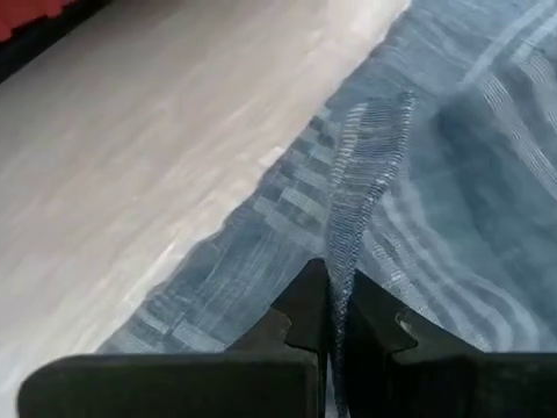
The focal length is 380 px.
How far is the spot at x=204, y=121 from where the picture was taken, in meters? Maybe 0.257 m.
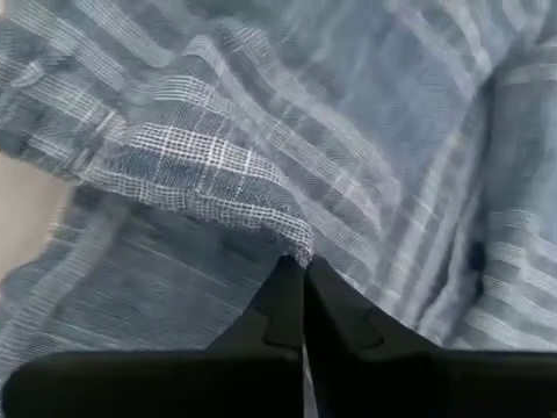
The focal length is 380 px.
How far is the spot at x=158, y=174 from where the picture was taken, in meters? Maybe 0.102 m.
